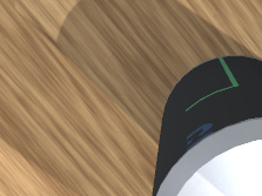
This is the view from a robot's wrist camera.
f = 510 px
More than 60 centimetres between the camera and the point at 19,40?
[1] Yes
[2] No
[2] No
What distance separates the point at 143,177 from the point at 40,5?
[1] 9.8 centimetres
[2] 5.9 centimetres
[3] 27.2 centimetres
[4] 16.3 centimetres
[1] 9.8 centimetres
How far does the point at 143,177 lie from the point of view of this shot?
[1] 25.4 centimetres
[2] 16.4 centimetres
[1] 25.4 centimetres
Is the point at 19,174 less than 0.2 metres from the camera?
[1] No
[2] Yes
[1] No
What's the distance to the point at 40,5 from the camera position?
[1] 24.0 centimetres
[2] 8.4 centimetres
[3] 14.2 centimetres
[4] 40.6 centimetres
[1] 24.0 centimetres
